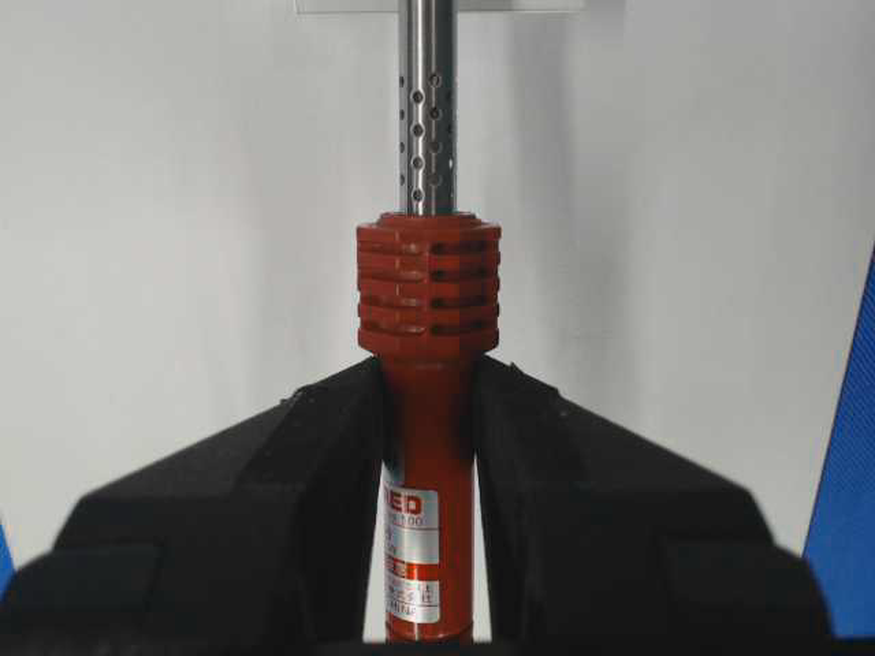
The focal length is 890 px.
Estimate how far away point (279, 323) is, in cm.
21.2
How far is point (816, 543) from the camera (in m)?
0.27
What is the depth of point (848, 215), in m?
0.22
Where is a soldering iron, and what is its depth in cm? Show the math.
Location: (427, 412)
Edges: (358, 321), (496, 321)
Apparent size = 496 - 358 = 138 px
Physical size ≈ 2.4 cm
Distance from the camera = focal length * physical size / apparent size = 890 * 2.4 / 138 = 15.5 cm
